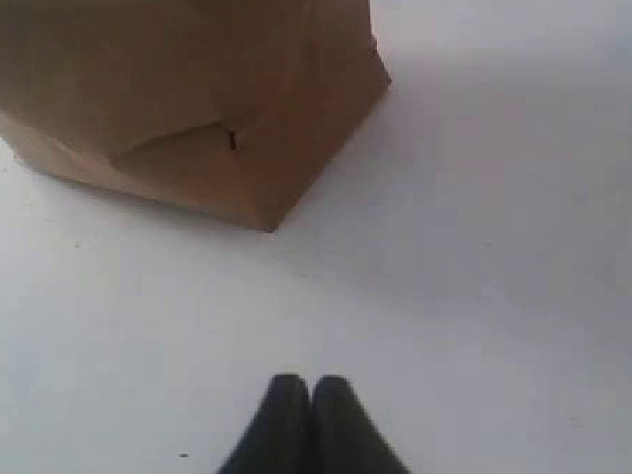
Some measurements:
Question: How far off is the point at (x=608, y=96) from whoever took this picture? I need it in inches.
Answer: 15.2 in

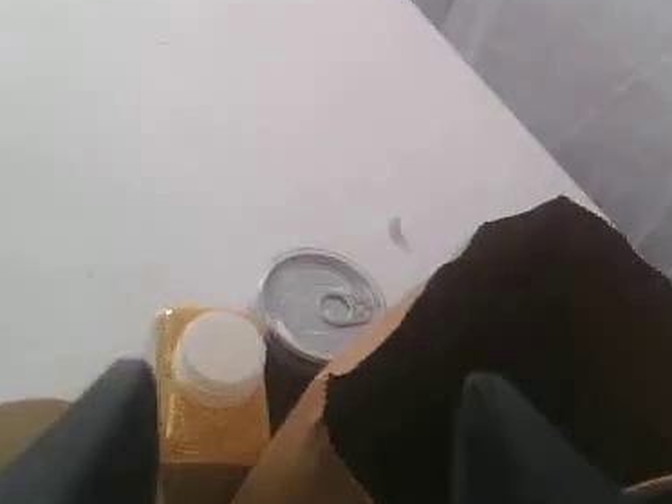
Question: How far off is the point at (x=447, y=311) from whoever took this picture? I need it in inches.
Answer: 13.4 in

